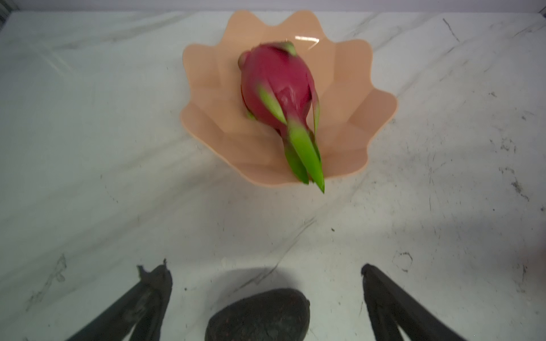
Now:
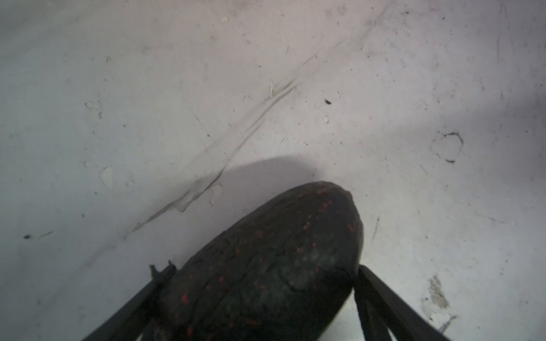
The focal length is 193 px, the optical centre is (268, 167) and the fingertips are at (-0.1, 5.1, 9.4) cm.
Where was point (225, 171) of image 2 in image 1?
[279, 264]
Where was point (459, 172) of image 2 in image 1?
[411, 278]
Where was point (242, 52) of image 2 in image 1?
[290, 200]
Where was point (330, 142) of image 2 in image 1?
[334, 253]
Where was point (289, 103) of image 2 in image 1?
[312, 229]
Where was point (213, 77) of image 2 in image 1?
[276, 213]
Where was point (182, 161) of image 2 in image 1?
[259, 257]
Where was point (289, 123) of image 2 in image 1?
[312, 240]
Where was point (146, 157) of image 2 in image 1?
[242, 253]
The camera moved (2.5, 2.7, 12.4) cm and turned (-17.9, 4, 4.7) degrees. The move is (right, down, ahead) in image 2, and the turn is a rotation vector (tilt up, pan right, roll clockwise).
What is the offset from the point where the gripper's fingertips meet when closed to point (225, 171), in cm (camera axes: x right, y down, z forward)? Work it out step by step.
In image 1: (279, 264)
Lens distortion: small
Corrected for the turn = (279, 264) rotated by (17.9, -4, -4.7) degrees = (270, 196)
Parallax in x = 270 - 225 = 45 px
Pixels from centre = 270 - 268 = 2 px
Depth = (focal length * move right - pixels from centre * move ahead) / parallax = (193 * 2.5 - 2 * 12.4) / 45 = (482.5 - 24.8) / 45 = 457.7 / 45 = 10.2 cm
Right of the camera = (x - centre x) * depth / focal length = (225 - 268) * 10.2 / 193 = -2.3 cm
Down from the camera = (y - centre y) * depth / focal length = (171 - 167) * 10.2 / 193 = 0.2 cm
From the fingertips = (right, down, depth) - fingertips = (-2.3, 0.2, 10.2) - (-0.1, 5.1, 9.4) = (-2.2, -4.9, 0.8) cm
Would closing now pinch that exact spot? no
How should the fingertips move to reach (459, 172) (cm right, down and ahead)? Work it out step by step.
In image 1: (411, 278)
Lens distortion: small
Corrected for the turn = (411, 278) rotated by (17.9, -4, -4.7) degrees = (383, 196)
Parallax in x = 383 - 459 = -76 px
Pixels from centre = 383 - 268 = 115 px
Depth = (focal length * move right - pixels from centre * move ahead) / parallax = (193 * 2.5 - 115 * 12.4) / (-76) = (482.5 - 1426) / (-76) = -943.5 / (-76) = 12.4 cm
Right of the camera = (x - centre x) * depth / focal length = (459 - 268) * 12.4 / 193 = 12.3 cm
Down from the camera = (y - centre y) * depth / focal length = (172 - 167) * 12.4 / 193 = 0.3 cm
From the fingertips = (right, down, depth) - fingertips = (12.3, 0.3, 12.4) - (-0.1, 5.1, 9.4) = (12.4, -4.8, 3.0) cm
Would closing now pinch that exact spot? no
